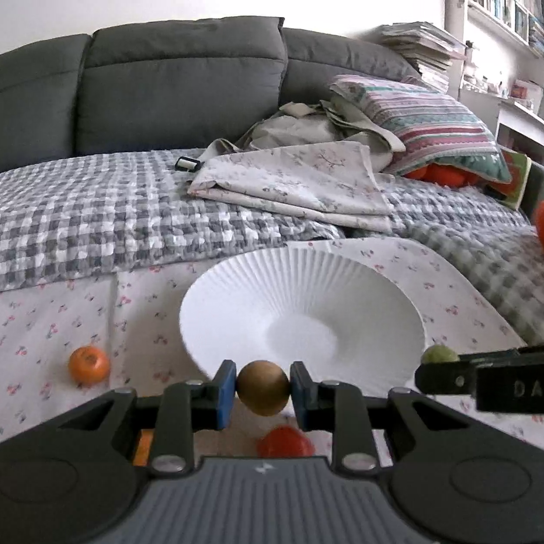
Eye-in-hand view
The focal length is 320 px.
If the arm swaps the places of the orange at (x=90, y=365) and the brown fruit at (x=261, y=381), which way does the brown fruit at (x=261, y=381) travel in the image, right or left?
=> Left
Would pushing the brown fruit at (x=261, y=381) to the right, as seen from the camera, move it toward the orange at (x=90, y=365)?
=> No
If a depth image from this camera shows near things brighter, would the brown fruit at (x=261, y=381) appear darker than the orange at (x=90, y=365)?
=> No
